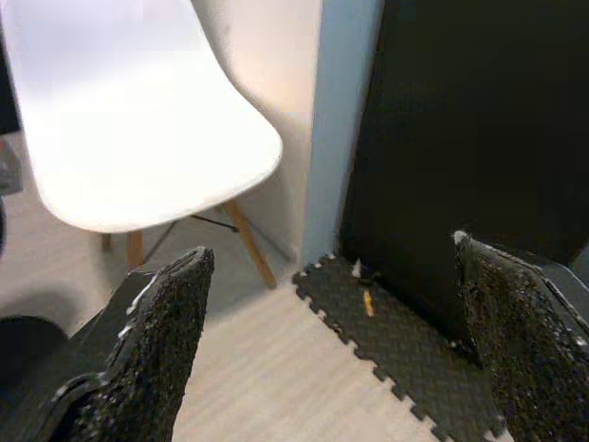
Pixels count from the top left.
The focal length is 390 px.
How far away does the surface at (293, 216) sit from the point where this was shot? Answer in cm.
~96.3 centimeters
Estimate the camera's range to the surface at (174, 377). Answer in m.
~0.081 meters
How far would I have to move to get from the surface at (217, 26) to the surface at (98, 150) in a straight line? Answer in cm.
~37.1 centimeters
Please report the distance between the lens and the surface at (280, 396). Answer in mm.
~863 millimeters
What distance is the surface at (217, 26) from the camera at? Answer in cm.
~84.5 centimeters
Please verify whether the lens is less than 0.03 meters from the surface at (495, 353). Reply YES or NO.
NO
